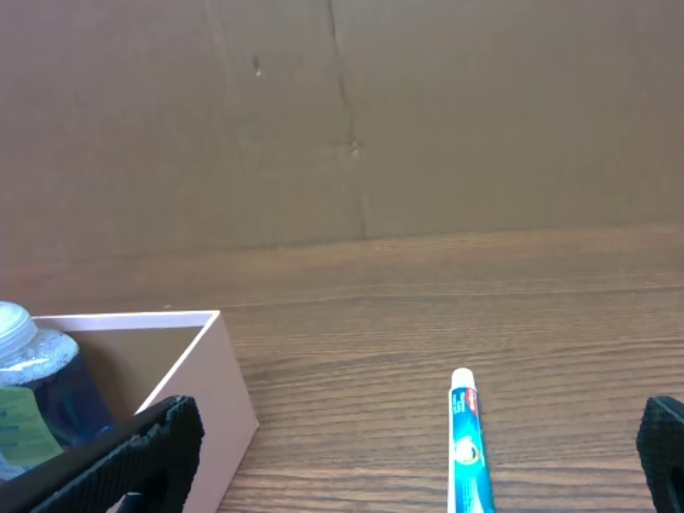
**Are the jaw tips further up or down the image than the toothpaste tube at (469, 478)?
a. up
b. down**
a

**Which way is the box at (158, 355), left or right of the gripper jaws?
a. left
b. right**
a

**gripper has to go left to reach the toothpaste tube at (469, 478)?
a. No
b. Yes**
a

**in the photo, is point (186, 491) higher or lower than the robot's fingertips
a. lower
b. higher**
a

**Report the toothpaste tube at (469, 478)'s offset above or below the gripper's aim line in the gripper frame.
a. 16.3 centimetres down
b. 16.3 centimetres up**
a

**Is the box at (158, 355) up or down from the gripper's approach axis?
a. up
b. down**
b

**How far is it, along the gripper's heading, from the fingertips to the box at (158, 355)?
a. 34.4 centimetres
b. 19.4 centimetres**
b

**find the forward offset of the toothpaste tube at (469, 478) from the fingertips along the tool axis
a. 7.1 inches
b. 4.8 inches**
b

